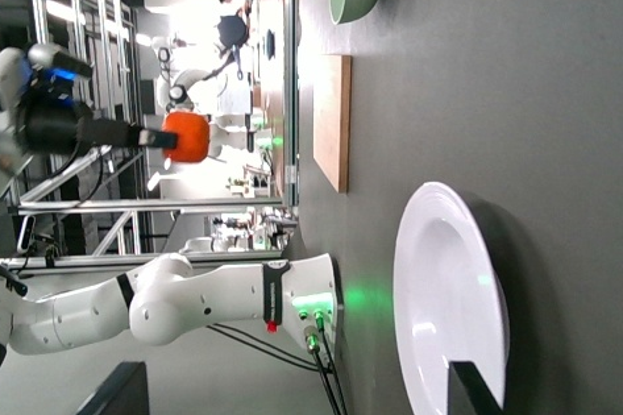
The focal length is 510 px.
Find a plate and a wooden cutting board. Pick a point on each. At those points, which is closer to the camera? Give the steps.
Plate: pixel (451, 315), depth ≈ 43.8 cm
Wooden cutting board: pixel (333, 70), depth ≈ 93.3 cm
Depths: 43.8 < 93.3
Answer: plate
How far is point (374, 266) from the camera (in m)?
0.728
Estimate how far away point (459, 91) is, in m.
0.435
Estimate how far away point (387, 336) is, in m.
0.666
